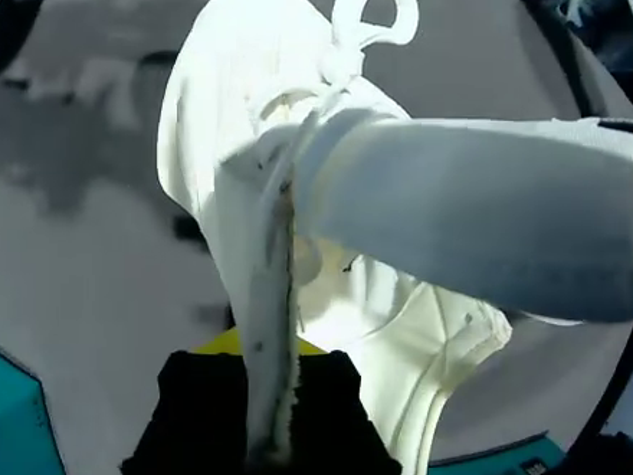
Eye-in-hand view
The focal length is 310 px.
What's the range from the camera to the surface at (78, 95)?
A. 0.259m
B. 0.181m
B. 0.181m
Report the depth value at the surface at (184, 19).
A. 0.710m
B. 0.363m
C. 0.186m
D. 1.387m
C. 0.186m
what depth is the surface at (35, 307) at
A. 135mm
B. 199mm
B. 199mm
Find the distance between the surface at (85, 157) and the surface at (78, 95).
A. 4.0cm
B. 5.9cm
B. 5.9cm
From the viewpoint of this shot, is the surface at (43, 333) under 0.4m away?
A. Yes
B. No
A. Yes
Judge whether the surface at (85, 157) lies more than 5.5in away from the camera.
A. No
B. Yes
B. Yes
